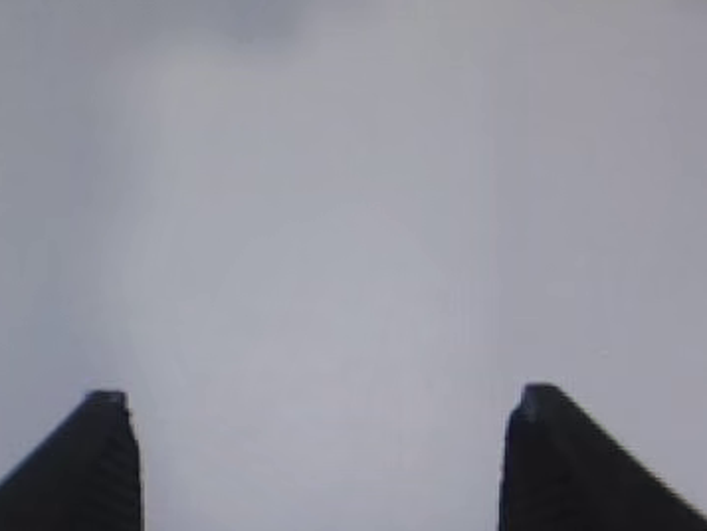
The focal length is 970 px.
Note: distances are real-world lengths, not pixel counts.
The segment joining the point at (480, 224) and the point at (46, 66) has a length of 5.7 in.
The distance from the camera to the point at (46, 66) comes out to 11.5 in.
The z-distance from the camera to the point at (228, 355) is 12.4 in.
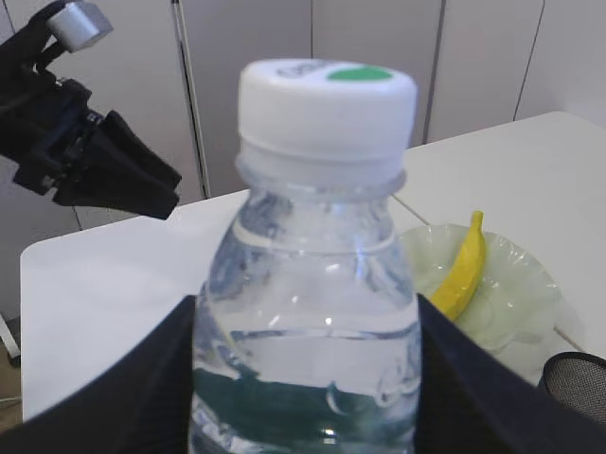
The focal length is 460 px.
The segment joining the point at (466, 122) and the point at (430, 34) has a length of 12.3 in.
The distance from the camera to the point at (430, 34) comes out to 60.3 in.
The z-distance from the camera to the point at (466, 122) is 61.7 in.
